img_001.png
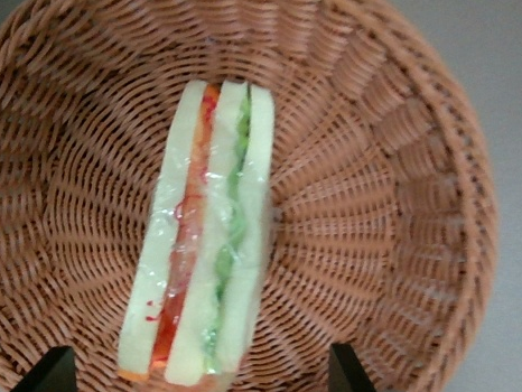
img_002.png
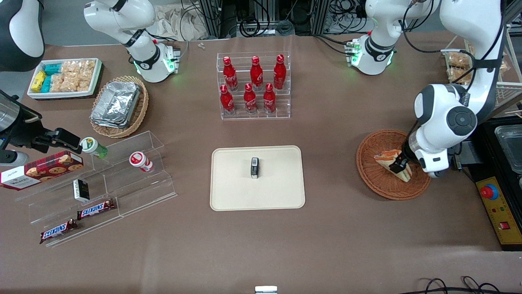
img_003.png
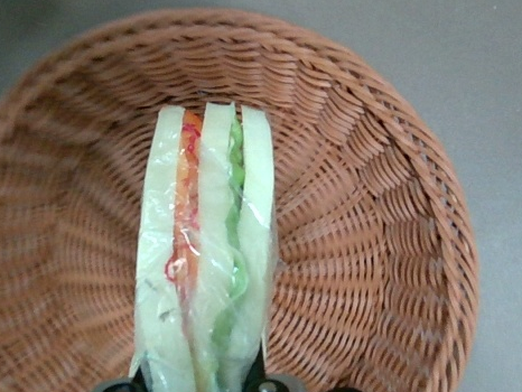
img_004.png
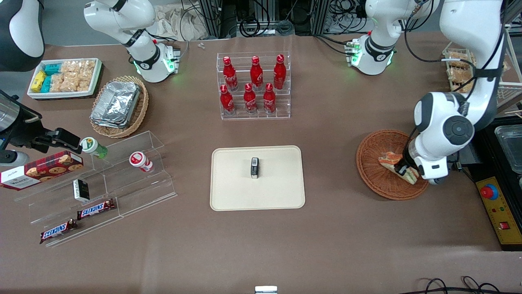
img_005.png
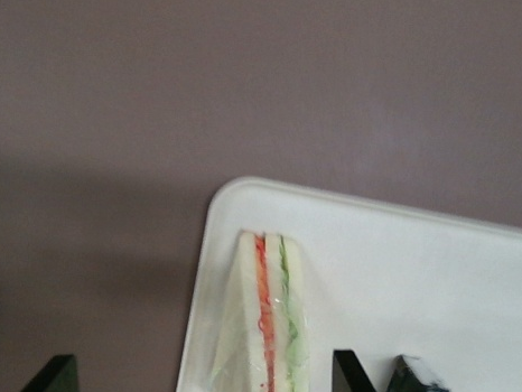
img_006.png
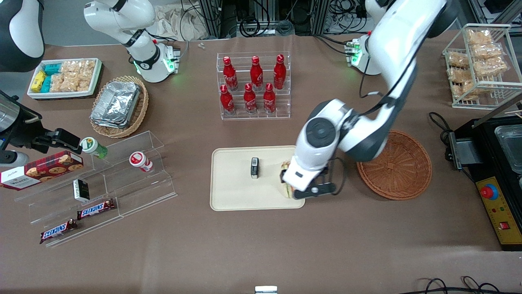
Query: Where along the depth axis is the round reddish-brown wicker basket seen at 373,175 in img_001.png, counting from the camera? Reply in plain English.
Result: The round reddish-brown wicker basket seen at 373,175 in img_001.png has a depth from the camera of 25.0 cm.
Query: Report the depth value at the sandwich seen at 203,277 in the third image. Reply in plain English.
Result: Along the camera's viewing axis, the sandwich seen at 203,277 in the third image is 13.2 cm out.
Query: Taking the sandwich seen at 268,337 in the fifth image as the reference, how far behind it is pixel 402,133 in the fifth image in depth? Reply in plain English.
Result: The camera's distance to pixel 402,133 in the fifth image is greater than its distance to the sandwich seen at 268,337 in the fifth image by 5.2 cm.
